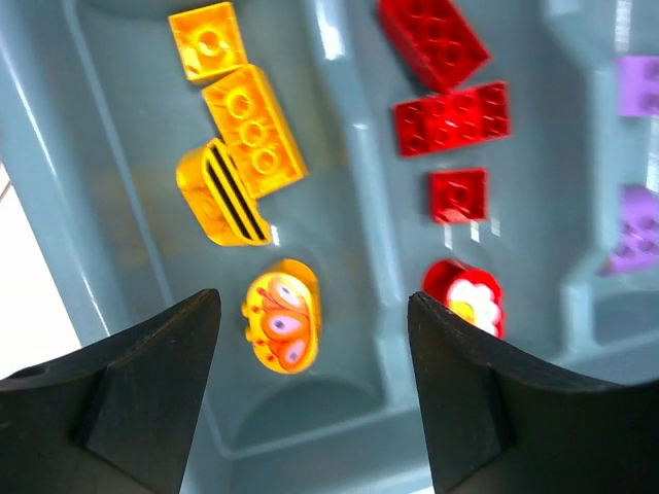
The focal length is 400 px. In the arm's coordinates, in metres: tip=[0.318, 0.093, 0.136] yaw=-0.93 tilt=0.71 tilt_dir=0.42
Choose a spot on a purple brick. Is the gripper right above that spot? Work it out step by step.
Purple brick: at (639, 71)
Going straight down, the gripper lands at: (285, 248)
Error right in the image ≈ 0.193 m
Error up in the image ≈ 0.103 m
Image right, in the arm's axes = (cos(yaw), sin(yaw)) = (cos(-0.93), sin(-0.93)) = (0.598, -0.802)
Image up, in the arm's axes = (-sin(yaw), cos(yaw)) = (0.802, 0.598)
Move = error right × image right + error up × image up = 0.193 × (0.598, -0.802) + 0.103 × (0.802, 0.598) = (0.198, -0.093) m
Goal = tip + move = (0.318, 0.093) + (0.198, -0.093) = (0.516, 0.000) m
Length of the move = √(0.198² + (-0.093)²) = 0.219 m
Lined up (within 0.02 m)? 0.219 ≥ 0.02, so no
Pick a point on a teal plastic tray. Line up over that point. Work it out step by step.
Teal plastic tray: at (101, 112)
Going straight down, the gripper lands at: (285, 248)
Error right in the image ≈ -0.086 m
Error up in the image ≈ 0.073 m
Image right, in the arm's axes = (cos(yaw), sin(yaw)) = (cos(-0.93), sin(-0.93)) = (0.598, -0.802)
Image up, in the arm's axes = (-sin(yaw), cos(yaw)) = (0.802, 0.598)
Move = error right × image right + error up × image up = -0.086 × (0.598, -0.802) + 0.073 × (0.802, 0.598) = (0.007, 0.113) m
Goal = tip + move = (0.318, 0.093) + (0.007, 0.113) = (0.325, 0.206) m
Length of the move = √(0.007² + 0.113²) = 0.113 m
Lined up before the move (within 0.02 m)? 0.113 ≥ 0.02, so no
